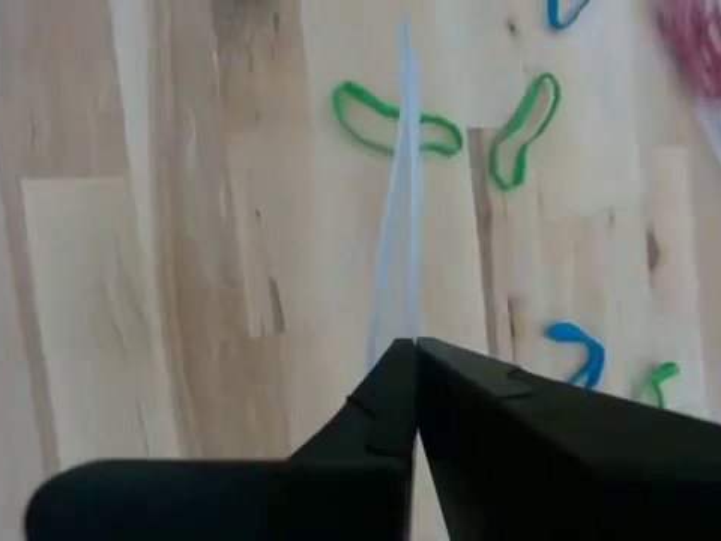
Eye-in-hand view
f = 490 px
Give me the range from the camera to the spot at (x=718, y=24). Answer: ~34.2 cm
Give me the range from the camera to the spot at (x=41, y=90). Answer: ~20.9 cm
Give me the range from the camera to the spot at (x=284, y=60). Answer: ~24.3 cm
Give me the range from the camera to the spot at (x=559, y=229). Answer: ~29.9 cm
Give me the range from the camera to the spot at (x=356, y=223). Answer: ~25.6 cm
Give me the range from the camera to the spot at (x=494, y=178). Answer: ~28.3 cm
